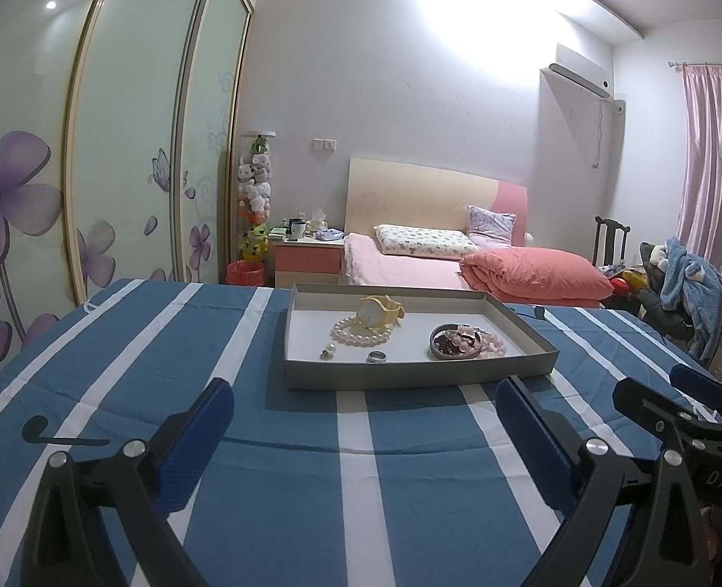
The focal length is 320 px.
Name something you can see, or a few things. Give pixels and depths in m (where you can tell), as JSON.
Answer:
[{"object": "yellow watch", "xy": [380, 311], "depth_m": 0.411}, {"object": "pearl bracelet", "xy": [359, 336]}, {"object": "shallow grey tray", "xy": [419, 375], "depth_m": 0.308}, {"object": "pink bed", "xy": [419, 272], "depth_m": 1.663}, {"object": "pearl earring", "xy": [329, 351], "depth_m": 0.356}, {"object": "bedside cabinet", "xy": [308, 261], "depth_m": 2.056}]

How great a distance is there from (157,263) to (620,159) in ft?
12.548

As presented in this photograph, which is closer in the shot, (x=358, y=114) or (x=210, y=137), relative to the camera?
(x=210, y=137)

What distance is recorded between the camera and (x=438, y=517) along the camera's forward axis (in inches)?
6.91

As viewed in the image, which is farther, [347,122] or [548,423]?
[347,122]

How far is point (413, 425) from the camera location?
10.44 inches

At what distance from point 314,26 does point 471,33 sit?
4.112 feet

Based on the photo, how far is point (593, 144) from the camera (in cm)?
223.6

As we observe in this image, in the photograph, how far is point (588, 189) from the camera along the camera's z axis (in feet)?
7.854

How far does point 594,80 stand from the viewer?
6.098 feet

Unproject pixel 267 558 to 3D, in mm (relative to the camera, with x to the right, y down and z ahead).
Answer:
(-57, 159, 136)

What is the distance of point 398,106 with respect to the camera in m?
2.060

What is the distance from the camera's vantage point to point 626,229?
2.024 metres

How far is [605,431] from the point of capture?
242mm

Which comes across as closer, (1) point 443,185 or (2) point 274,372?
(2) point 274,372

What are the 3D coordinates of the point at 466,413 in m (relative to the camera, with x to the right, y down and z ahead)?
(0.102, 0.117, 0.282)

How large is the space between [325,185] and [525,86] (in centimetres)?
193.5

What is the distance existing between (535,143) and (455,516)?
2880mm
